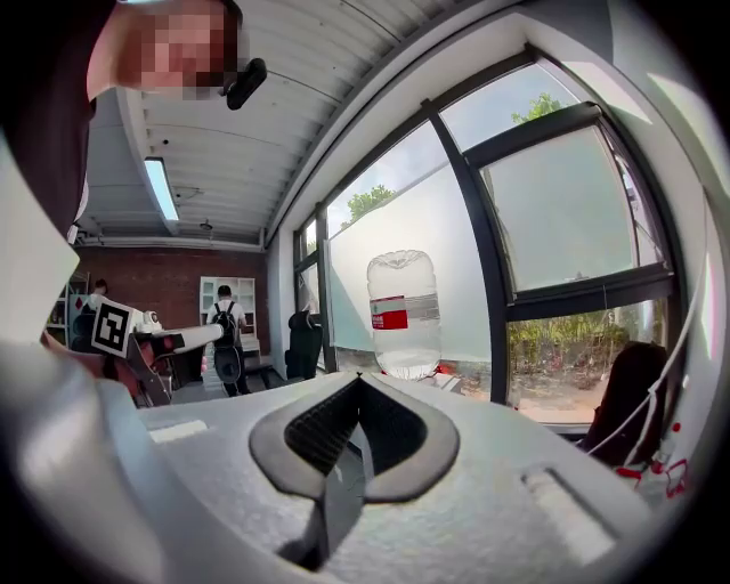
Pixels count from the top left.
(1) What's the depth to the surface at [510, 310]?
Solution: 0.64 m
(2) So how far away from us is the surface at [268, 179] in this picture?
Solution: 1.92 m
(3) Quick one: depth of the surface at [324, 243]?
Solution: 2.09 m
